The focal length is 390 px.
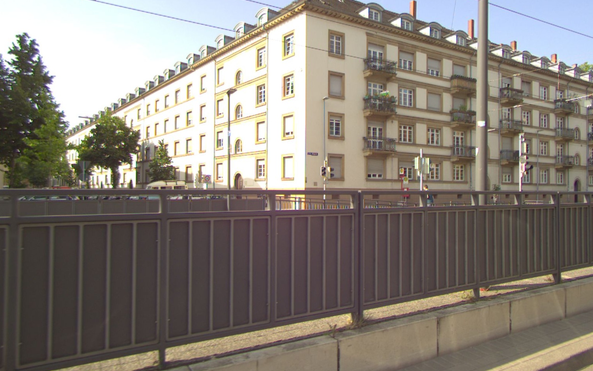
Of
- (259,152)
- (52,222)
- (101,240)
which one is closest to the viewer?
(101,240)

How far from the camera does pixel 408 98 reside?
121ft

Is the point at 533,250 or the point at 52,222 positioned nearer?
the point at 533,250

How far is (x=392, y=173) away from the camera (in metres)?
34.4

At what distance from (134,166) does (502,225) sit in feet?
206

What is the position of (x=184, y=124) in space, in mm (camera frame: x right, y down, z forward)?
(-13410, -7049, 45948)

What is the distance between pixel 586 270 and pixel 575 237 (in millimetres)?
418

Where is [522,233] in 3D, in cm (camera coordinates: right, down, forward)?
(230, 47, 403)

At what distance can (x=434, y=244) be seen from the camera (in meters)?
3.36

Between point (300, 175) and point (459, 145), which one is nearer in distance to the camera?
point (300, 175)

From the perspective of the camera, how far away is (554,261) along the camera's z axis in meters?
4.43

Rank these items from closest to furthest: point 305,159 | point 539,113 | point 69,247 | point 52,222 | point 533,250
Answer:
point 533,250 → point 69,247 → point 52,222 → point 305,159 → point 539,113

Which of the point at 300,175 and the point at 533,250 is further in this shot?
the point at 300,175

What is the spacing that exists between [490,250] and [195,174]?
137ft

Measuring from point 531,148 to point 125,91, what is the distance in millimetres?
59698

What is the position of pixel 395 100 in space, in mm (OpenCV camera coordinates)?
(8665, -7199, 34514)

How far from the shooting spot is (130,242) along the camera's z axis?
1001 cm

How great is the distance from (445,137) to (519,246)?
36.4m

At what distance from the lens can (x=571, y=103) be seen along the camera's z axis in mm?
50805

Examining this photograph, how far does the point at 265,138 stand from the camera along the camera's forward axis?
3314 cm

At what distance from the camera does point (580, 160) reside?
51.6 metres

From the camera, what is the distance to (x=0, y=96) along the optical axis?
2991 centimetres

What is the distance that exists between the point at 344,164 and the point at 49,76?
26.4 metres
